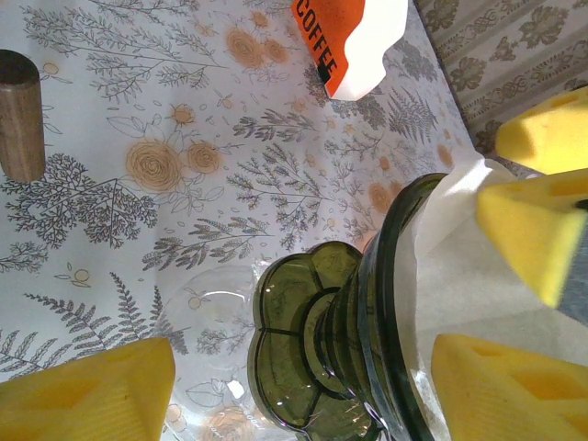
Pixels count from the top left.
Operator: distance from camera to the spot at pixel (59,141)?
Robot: roughly 22.4 centimetres
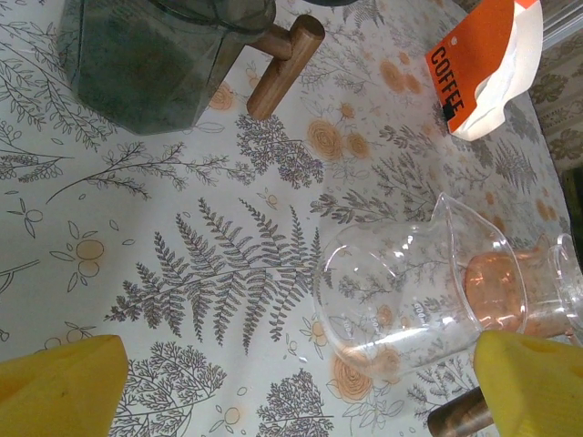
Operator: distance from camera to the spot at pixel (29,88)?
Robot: roughly 19.3 centimetres
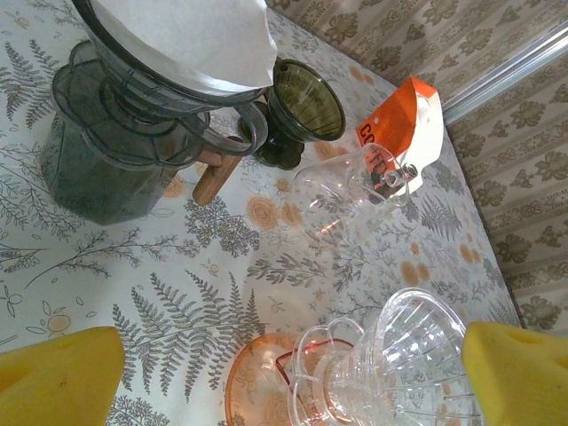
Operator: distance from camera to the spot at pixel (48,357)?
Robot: roughly 7.2 centimetres
